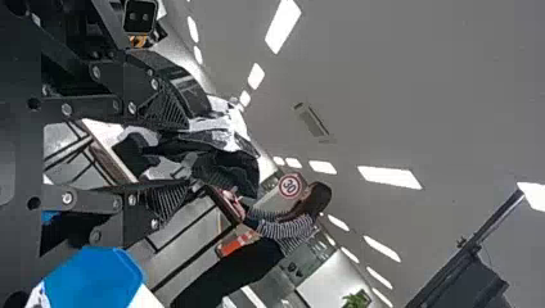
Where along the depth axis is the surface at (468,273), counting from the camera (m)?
1.56 m
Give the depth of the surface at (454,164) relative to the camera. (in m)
2.64 m
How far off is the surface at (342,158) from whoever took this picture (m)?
4.59 m
